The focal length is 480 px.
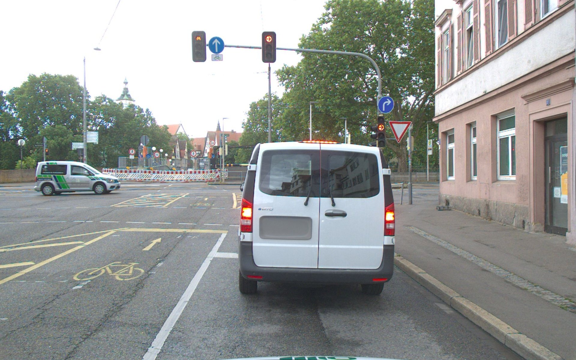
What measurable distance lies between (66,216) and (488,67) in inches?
545

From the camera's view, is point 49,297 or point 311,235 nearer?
point 311,235

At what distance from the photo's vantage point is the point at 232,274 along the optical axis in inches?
303

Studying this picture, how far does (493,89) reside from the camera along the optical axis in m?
13.4

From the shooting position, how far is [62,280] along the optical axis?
275 inches

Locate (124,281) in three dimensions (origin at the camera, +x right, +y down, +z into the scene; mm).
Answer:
(-2417, 1427, 6971)

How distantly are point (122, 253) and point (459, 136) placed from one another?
37.9ft

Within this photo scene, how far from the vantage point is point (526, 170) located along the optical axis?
1150 cm

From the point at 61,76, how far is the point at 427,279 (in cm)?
4520

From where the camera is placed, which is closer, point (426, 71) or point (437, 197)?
point (437, 197)

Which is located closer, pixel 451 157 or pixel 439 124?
pixel 451 157

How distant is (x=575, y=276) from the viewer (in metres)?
7.54

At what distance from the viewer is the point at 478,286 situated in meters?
6.68

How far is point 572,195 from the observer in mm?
9659

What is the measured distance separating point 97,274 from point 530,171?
957cm

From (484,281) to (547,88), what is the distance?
533 centimetres

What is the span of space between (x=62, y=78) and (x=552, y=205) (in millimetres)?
43857

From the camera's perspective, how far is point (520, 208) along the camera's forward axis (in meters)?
11.8

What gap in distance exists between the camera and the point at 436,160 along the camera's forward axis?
1678 cm

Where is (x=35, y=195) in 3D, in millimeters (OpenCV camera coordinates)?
(-13490, 922, 25432)

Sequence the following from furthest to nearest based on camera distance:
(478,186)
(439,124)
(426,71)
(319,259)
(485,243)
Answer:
(426,71)
(439,124)
(478,186)
(485,243)
(319,259)

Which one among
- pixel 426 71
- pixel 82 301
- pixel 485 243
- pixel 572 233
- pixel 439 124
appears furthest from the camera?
pixel 426 71

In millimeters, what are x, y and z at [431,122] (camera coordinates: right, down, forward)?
(5292, -1983, 18445)
